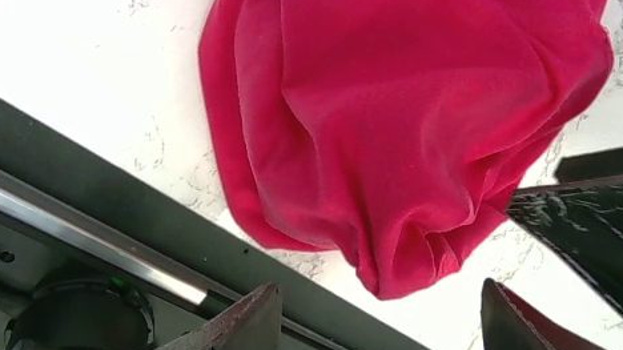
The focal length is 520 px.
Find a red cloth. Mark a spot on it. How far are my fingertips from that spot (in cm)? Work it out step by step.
Where the fingertips would meet: pixel (378, 294), depth ≈ 14.9 cm
Red cloth: pixel (396, 55), depth ≈ 23.4 cm
Ahead = object depth - fingertip depth = 23.4 - 14.9 = 8.5 cm
Right of the fingertips ≈ 0.7 cm
Down from the fingertips ≈ -9.7 cm
Distance = √(ahead² + right² + down²) = √(8.5² + 0.7² + (-9.7)²) = 12.9 cm
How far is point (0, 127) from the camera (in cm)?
24.0
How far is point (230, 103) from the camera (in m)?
0.258
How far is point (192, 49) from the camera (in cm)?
25.4
